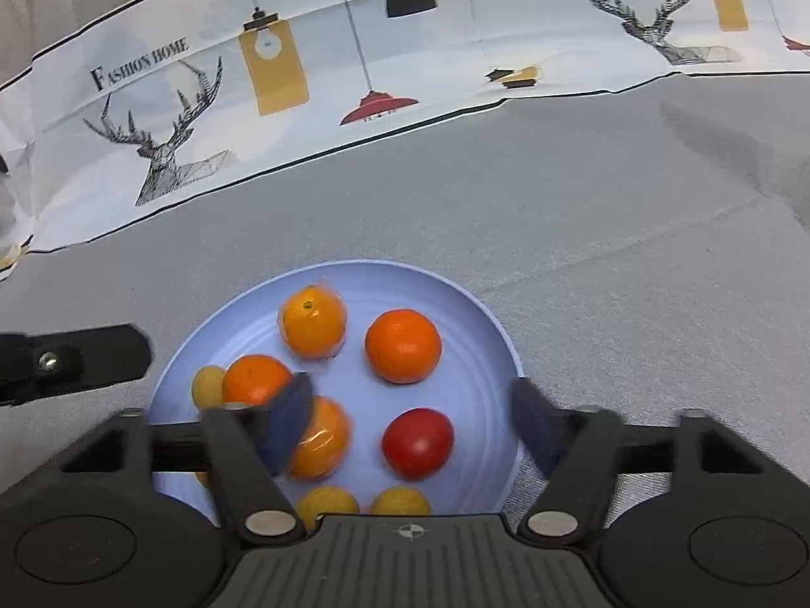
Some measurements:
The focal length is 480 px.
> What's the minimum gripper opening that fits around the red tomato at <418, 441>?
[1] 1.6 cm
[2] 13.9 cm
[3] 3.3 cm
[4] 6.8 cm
[3] 3.3 cm
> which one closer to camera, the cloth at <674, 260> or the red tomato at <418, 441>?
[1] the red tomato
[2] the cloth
[1] the red tomato
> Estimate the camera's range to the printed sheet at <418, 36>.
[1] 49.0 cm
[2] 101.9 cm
[1] 49.0 cm
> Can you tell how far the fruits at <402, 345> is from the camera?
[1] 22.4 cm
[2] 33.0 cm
[1] 22.4 cm
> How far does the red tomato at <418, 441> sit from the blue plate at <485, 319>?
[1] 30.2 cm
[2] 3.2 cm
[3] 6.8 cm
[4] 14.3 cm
[3] 6.8 cm
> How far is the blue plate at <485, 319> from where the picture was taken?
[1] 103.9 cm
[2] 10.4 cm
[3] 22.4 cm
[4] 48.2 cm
[3] 22.4 cm
